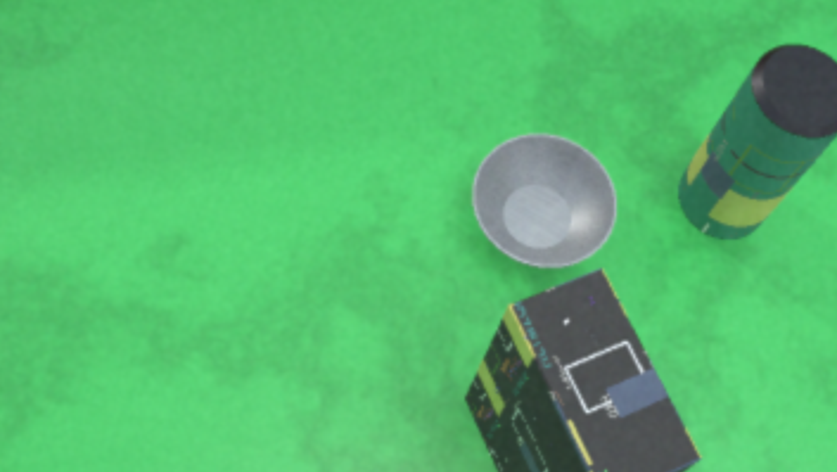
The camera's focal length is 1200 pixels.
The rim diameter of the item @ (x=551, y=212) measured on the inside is 0.077 m.
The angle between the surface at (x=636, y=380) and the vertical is 90°.
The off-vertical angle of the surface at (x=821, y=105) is 90°.
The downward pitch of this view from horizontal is 66°.
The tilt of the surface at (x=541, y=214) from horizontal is 0°.
